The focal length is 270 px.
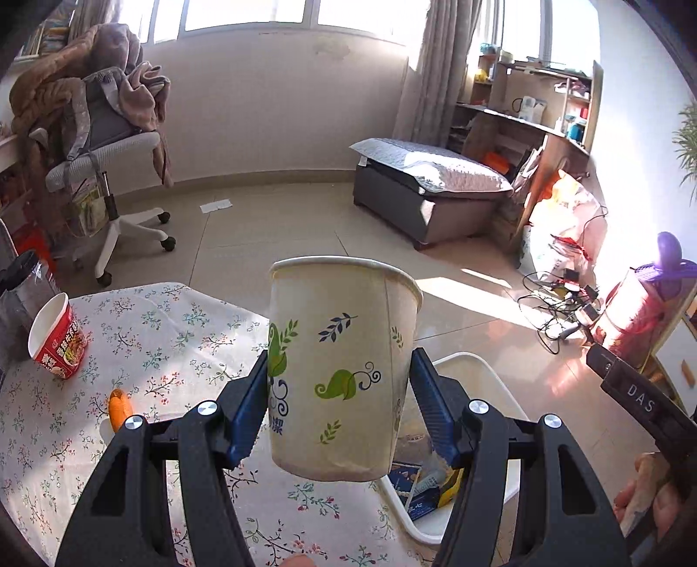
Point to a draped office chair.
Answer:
(109, 149)

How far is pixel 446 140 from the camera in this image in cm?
144.8

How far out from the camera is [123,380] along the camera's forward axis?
10.08 inches

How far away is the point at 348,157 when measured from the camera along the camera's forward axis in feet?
5.352

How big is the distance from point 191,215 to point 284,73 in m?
0.973

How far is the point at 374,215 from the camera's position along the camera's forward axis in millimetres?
1326

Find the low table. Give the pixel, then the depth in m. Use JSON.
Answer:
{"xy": [165, 331], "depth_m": 0.336}

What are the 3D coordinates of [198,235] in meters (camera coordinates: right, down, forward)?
(-0.631, -0.233, 1.035)

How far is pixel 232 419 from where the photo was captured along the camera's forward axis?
71mm

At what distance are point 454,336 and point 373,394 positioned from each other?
73.2 centimetres

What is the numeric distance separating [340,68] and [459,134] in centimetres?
84.2

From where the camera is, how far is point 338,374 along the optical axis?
0.087m

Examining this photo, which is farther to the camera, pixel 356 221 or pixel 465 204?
pixel 356 221

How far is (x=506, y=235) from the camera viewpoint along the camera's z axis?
1.179 meters

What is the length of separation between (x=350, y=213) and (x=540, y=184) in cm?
97.9

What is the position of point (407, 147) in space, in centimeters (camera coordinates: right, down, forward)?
(29.2, -64.3, 107.8)

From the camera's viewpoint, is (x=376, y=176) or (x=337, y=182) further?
(x=337, y=182)

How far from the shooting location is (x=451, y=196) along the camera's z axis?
959mm
